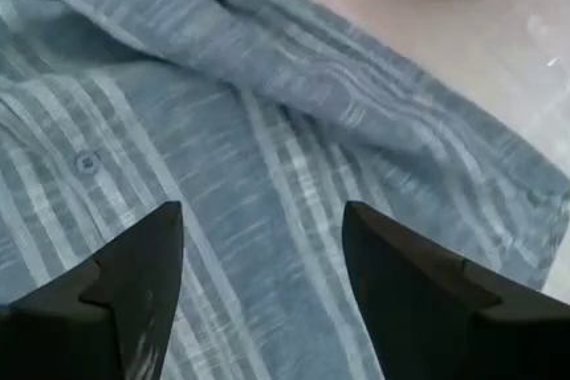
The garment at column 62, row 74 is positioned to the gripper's left.
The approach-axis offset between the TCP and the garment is 16 centimetres.
